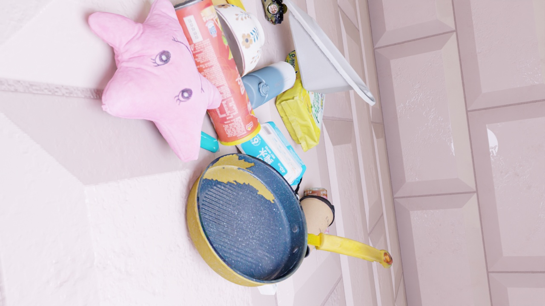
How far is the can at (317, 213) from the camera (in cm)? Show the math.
Opposite edges: (311, 187), (322, 232)
True size across the view ~ 11.6 cm
Size in the image = sqrt((322 - 311)**2 + (232 - 187)**2) = 46 px
Focal length ~ 390 px
Depth = focal length * true size / size in the image = 390 * 11.6 / 46 = 98.3 cm
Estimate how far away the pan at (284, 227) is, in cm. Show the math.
Opposite edges: (212, 162), (388, 268)
True size across the view ~ 31.4 cm
Size in the image = sqrt((388 - 212)**2 + (268 - 162)**2) = 205 px
Depth = focal length * true size / size in the image = 390 * 31.4 / 205 = 59.7 cm
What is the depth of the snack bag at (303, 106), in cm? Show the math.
Opposite edges: (294, 50), (306, 151)
True size across the view ~ 24.8 cm
Size in the image = sqrt((306 - 294)**2 + (151 - 50)**2) = 102 px
Depth = focal length * true size / size in the image = 390 * 24.8 / 102 = 94.8 cm
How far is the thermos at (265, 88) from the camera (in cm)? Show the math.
Opposite edges: (247, 93), (295, 73)
True size across the view ~ 10.2 cm
Size in the image = sqrt((295 - 247)**2 + (93 - 73)**2) = 52 px
Depth = focal length * true size / size in the image = 390 * 10.2 / 52 = 76.5 cm
